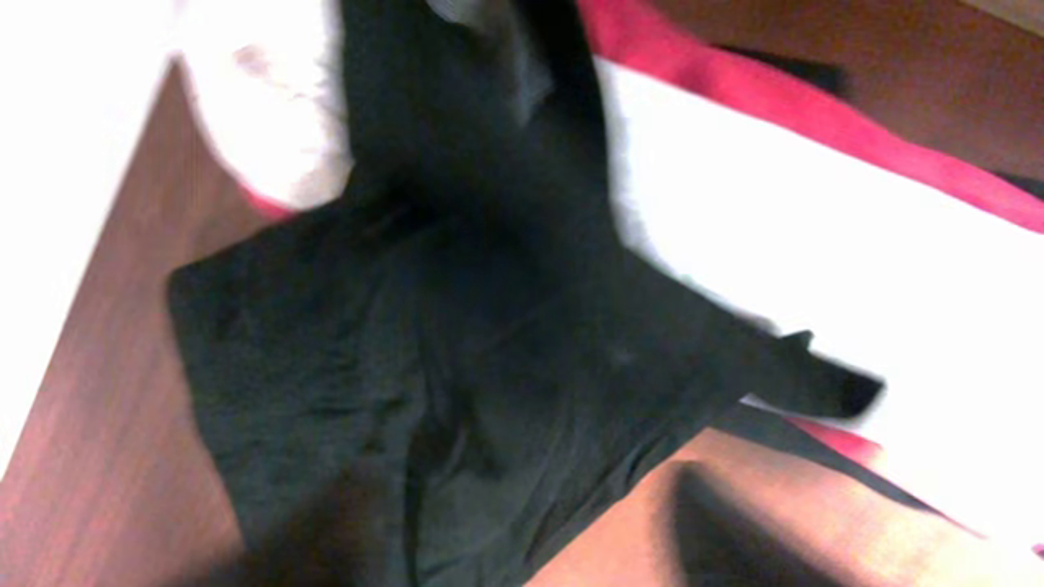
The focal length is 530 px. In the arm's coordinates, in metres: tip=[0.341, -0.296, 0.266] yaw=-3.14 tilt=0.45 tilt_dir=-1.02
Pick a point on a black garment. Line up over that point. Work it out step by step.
Black garment: pixel (436, 343)
Where the gripper would land: (617, 327)
Gap right in the picture ≈ -0.129 m
Gap up in the picture ≈ -0.017 m
Picture right, in the arm's axes = (cos(yaw), sin(yaw)) = (cos(-3.14), sin(-3.14)) = (-1.000, -0.002)
Picture up, in the arm's axes = (-sin(yaw), cos(yaw)) = (0.002, -1.000)
Move = gap right × picture right + gap up × picture up = -0.129 × (-1.000, -0.002) + (-0.017) × (0.002, -1.000) = (0.129, 0.017) m
New position = tip + move = (0.341, -0.296) + (0.129, 0.017) = (0.470, -0.279) m
Length of the move = √(0.129² + 0.017²) = 0.130 m
Lined up before moving (within 0.02 m)? 0.130 ≥ 0.02, so no
